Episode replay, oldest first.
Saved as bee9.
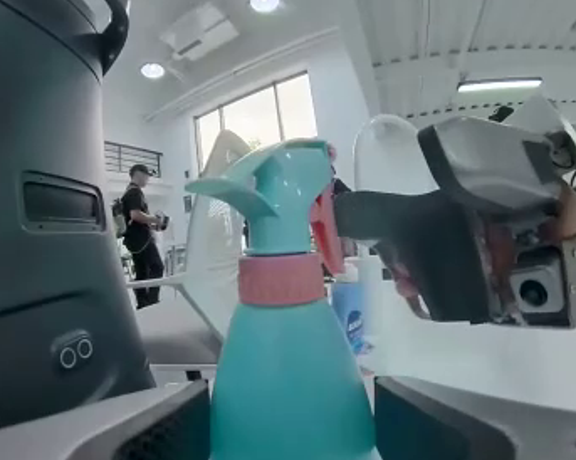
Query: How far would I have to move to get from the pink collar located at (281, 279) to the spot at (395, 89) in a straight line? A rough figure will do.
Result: 13 feet
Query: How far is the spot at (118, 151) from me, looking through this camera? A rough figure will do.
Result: 17 feet
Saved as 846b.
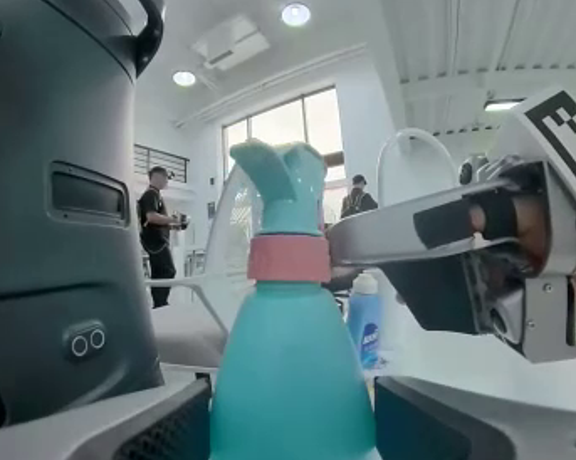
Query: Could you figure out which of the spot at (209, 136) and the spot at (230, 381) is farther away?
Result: The spot at (209, 136)
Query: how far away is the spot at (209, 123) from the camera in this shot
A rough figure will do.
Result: 22 feet
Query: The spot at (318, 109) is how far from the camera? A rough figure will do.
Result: 18 feet
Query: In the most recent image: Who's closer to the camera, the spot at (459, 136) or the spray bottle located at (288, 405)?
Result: The spray bottle located at (288, 405)
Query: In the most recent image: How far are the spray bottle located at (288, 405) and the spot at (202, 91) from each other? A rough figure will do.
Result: 24 feet
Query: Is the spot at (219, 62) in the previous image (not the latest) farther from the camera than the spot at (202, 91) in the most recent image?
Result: No
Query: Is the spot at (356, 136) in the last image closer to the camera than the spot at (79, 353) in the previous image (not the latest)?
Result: No
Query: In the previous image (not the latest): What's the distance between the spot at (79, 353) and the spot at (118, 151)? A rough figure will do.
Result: 21 feet
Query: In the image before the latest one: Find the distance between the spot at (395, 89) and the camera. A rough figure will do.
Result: 11 feet
